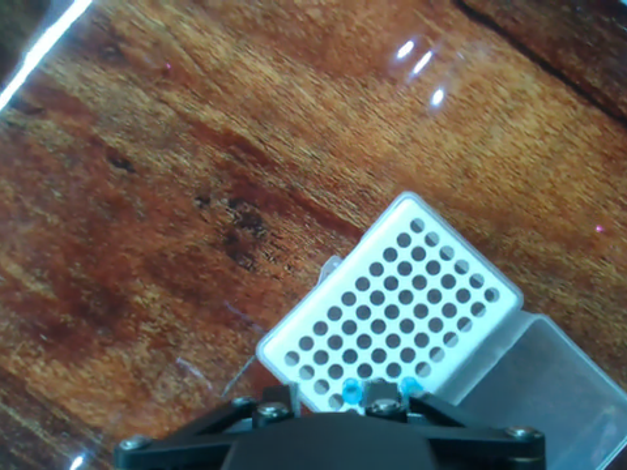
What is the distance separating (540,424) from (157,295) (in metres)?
0.243

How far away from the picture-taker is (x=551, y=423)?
34.7 cm

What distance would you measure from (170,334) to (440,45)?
247 millimetres

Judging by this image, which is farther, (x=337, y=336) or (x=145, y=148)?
(x=145, y=148)

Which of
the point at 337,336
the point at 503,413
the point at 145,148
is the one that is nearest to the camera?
the point at 337,336

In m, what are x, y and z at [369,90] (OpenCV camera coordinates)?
(0.035, -0.091, 0.370)

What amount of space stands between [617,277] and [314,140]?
20.5 cm

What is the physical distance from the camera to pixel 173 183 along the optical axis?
0.371 metres

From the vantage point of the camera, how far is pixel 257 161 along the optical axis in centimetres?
37.0

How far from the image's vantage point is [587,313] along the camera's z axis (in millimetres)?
354

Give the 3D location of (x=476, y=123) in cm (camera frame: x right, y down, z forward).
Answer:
(10.2, -7.0, 36.6)

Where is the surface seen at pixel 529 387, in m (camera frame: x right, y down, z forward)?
(0.129, 0.091, 0.349)

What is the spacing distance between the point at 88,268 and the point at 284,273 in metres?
0.120

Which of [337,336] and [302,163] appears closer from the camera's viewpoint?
[337,336]

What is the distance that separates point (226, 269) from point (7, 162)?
0.497 ft

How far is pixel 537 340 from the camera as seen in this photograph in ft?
1.151

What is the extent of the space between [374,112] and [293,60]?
6.1cm

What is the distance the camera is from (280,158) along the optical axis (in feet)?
1.213

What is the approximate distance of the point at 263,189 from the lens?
369 mm

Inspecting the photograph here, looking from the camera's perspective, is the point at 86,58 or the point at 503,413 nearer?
the point at 503,413

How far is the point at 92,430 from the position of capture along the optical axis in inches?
14.24

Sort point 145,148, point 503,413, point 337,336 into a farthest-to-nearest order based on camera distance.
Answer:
point 145,148 > point 503,413 > point 337,336

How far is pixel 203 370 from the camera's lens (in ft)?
1.187
